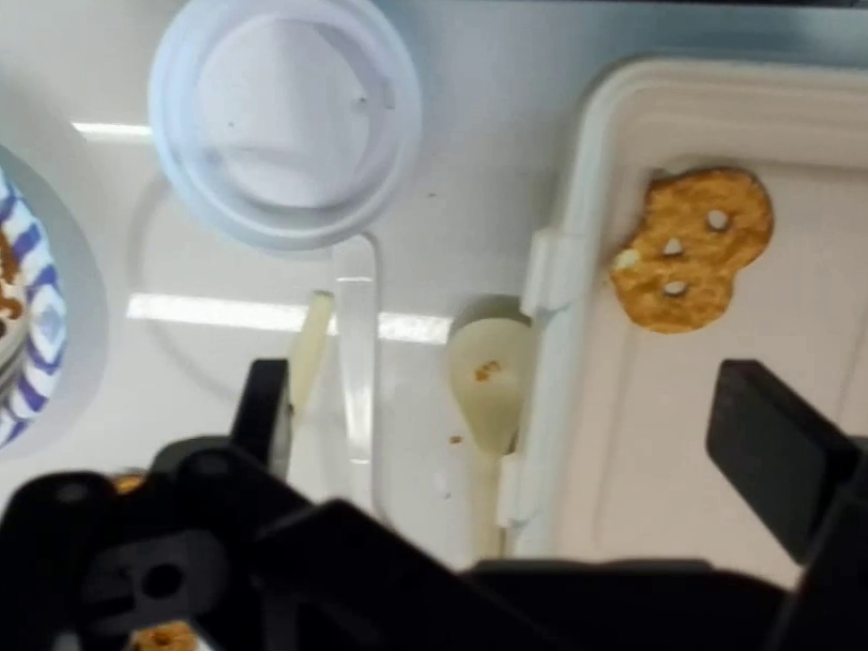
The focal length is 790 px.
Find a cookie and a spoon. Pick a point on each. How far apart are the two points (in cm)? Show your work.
Cookie: pixel (702, 237), depth: about 26.9 cm
Spoon: pixel (493, 344), depth: about 29.6 cm
Difference in the image plane: about 7.6 cm
Depth difference = 29.6 - 26.9 = 2.7 cm
Distance = sqrt(difference in the image plane^2 + depth difference^2) = sqrt(7.6^2 + 2.7^2) = 8.1 cm
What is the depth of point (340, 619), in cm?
8.3
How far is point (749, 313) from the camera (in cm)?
27.8
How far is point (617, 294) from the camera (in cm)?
28.1
